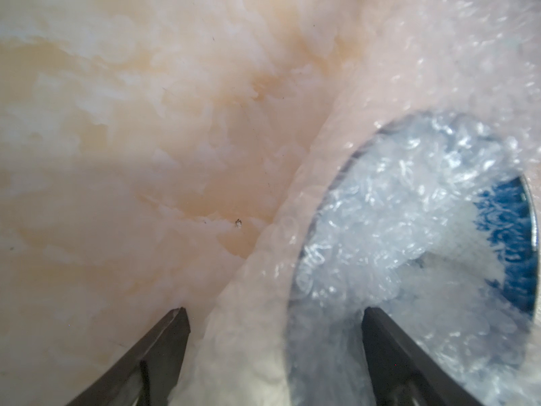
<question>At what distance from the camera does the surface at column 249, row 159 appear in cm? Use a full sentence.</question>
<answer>Measured from the camera, the surface at column 249, row 159 is 10.6 centimetres away.</answer>
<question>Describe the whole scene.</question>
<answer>A cream and tan marbled surface fills the left side of the view. On the right, shiny bubble wrap covers and surrounds a round object with a dark rim and blue patterning. Two dark gripper fingertips reach in from the bottom.</answer>
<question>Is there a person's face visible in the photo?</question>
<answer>No, there is no face in view.</answer>
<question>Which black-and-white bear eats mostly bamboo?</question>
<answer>The giant panda eats mostly bamboo.</answer>
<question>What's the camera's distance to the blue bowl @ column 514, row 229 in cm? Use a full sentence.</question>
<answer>The camera is separated from the blue bowl @ column 514, row 229 by 9.3 centimetres.</answer>
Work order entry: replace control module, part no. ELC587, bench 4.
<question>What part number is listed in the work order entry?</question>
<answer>ELC587</answer>
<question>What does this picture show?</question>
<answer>It shows a close-up of a round object with blue patterning, surrounded by clear bubble wrap, on a beige marbled surface, with dark gripper fingers at the bottom edge.</answer>
